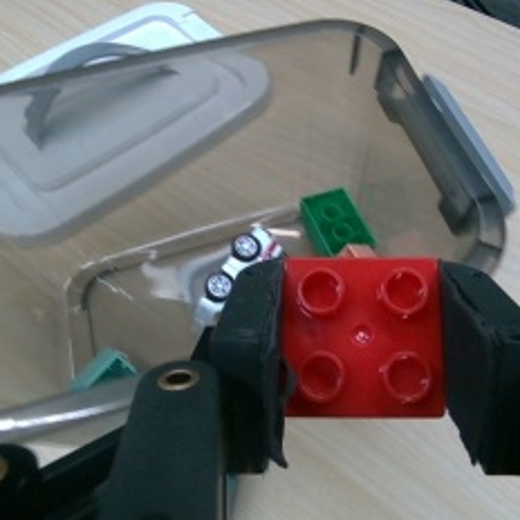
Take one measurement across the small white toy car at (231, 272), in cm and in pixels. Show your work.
Actual size ≈ 6.0 cm
Edge pixels: (195, 309), (269, 235)
Size in the image = √((269 - 195)² + (309 - 235)²) = 105 px
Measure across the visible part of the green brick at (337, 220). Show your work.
Actual size ≈ 3.6 cm
Edge pixels: (305, 230), (359, 215)
Size in the image = √((359 - 305)² + (230 - 215)²) = 56 px
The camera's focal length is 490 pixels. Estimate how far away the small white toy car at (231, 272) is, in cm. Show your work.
Distance from the camera = focal length · actual size / size in the image = 490 · 6.0 / 105 = 28.0 cm
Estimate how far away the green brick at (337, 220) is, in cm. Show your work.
Distance from the camera = focal length · actual size / size in the image = 490 · 3.6 / 56 = 31.5 cm
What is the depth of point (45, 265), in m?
0.322
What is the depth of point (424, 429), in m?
0.276
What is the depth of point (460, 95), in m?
0.406
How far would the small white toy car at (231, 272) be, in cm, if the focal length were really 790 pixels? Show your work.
Distance from the camera = focal length · actual size / size in the image = 790 · 6.0 / 105 = 45.1 cm
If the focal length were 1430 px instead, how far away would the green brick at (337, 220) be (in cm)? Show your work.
Distance from the camera = focal length · actual size / size in the image = 1430 · 3.6 / 56 = 91.9 cm
